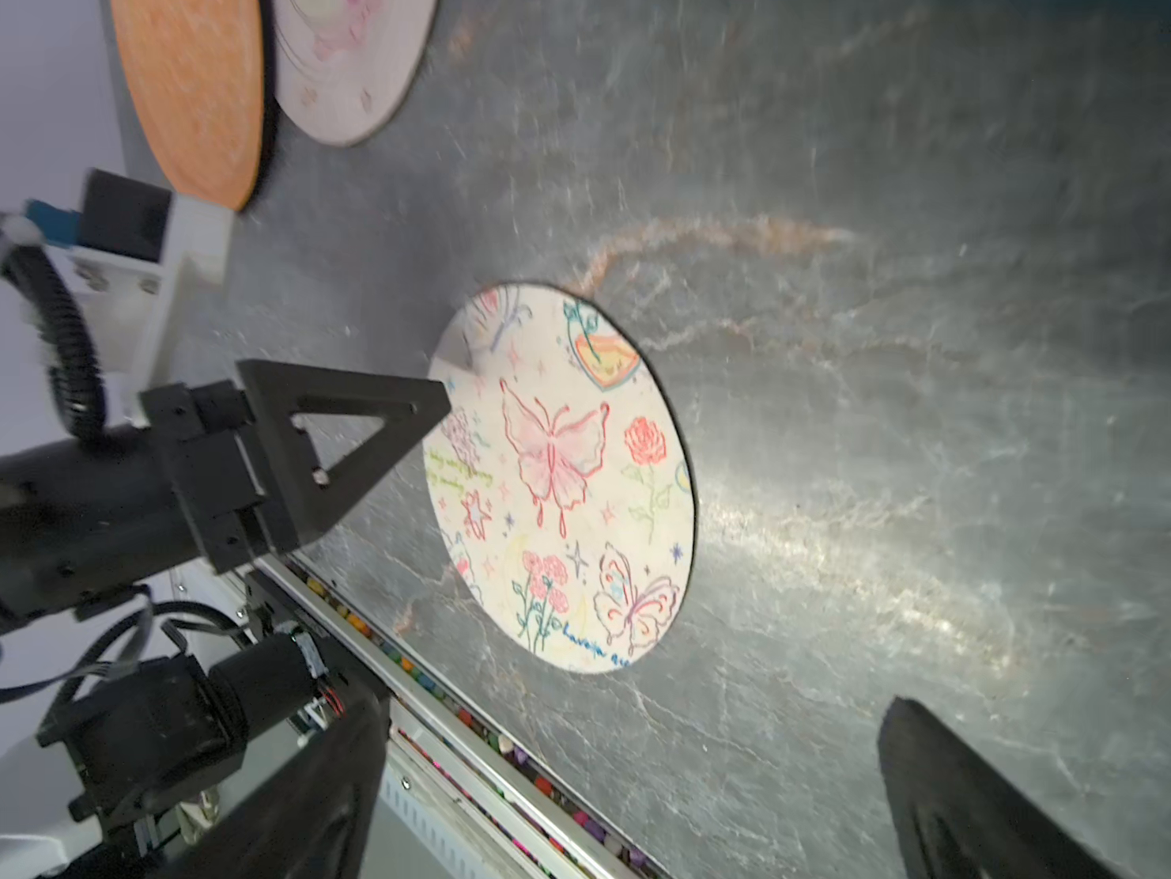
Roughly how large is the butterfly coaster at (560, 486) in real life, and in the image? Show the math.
Physical span ≈ 17.8 cm
Edges: (497, 287), (618, 668)
Apparent span = sqrt((618 - 497)^2 + (668 - 287)^2) = 400 px
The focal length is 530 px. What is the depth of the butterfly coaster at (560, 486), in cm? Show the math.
Depth = focal length * physical span / apparent span = 530 * 17.8 / 400 = 23.6 cm
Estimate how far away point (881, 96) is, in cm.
15.0
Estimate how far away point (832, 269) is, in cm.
16.7
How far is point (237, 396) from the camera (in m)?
0.198
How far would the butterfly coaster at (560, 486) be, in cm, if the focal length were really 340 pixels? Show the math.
Depth = focal length * physical span / apparent span = 340 * 17.8 / 400 = 15.1 cm
